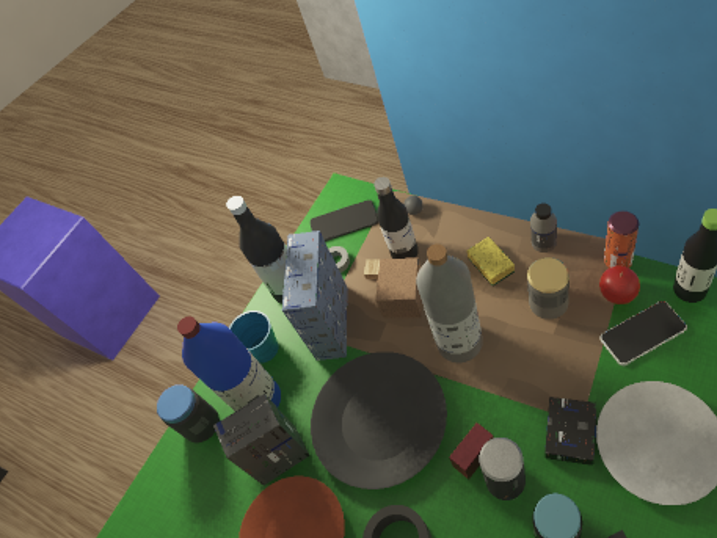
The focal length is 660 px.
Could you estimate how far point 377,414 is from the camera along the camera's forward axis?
3.995ft

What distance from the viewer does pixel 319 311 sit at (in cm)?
114.4

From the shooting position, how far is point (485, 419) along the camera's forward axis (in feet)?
3.831

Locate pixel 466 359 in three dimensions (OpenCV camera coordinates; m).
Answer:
(0.201, 0.167, 1.227)

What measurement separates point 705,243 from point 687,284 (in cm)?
11.8

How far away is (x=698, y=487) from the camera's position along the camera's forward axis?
1.014 metres

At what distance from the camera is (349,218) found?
4.809ft

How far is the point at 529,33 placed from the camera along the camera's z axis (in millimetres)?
1275

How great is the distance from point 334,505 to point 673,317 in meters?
0.680

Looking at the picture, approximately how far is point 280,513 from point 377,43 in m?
1.019

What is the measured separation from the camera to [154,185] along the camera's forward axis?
2.681m

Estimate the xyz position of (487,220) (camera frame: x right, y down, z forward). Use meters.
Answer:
(0.274, -0.104, 1.386)

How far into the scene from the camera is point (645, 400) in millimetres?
1106

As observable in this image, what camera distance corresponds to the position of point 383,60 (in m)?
1.556

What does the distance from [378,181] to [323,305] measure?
246mm

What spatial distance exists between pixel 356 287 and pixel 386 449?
34.2 centimetres

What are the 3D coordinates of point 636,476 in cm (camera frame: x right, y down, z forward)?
(44.4, 33.0, 105.1)
